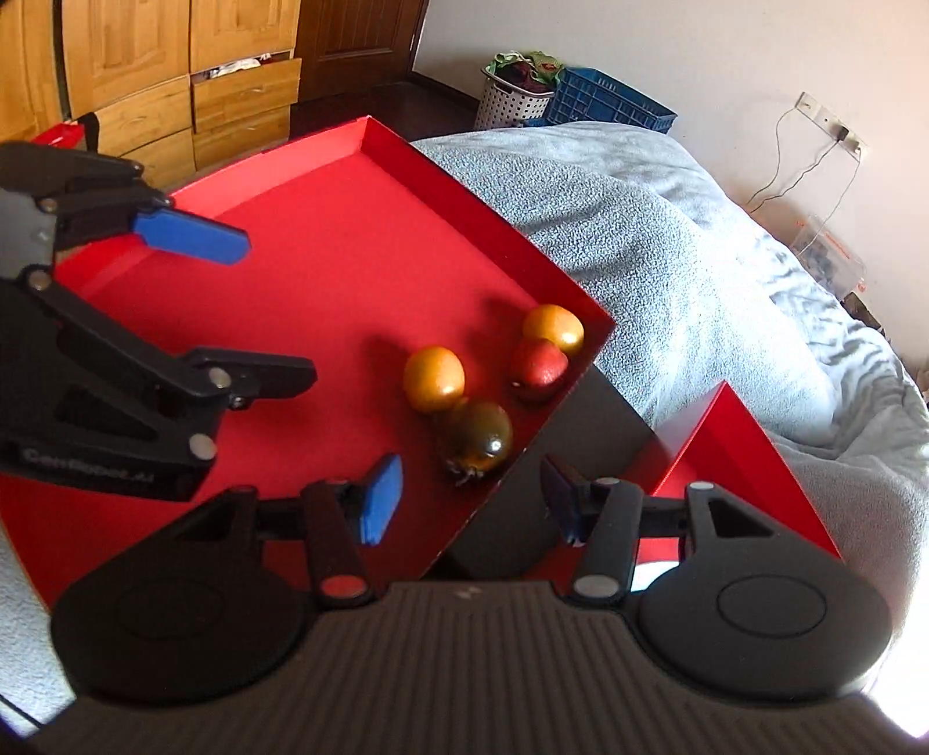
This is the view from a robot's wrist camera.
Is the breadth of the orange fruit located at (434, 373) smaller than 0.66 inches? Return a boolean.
False

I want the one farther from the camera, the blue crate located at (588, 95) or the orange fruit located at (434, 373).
blue crate

